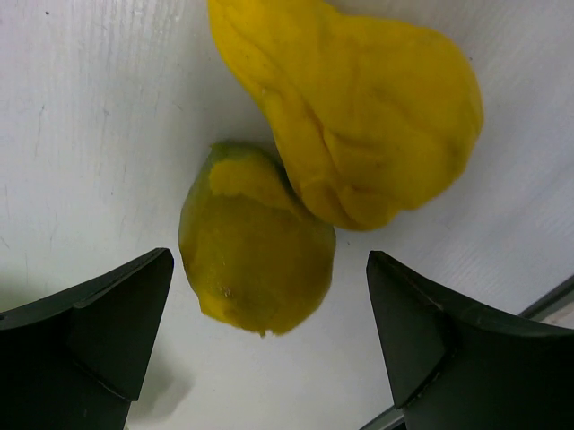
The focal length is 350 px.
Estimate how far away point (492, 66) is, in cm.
13.1
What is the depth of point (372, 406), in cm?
32.1
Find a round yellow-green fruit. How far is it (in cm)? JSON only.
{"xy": [256, 255], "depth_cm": 11.9}
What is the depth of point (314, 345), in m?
0.253
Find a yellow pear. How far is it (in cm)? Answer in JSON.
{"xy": [359, 107], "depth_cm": 8.6}
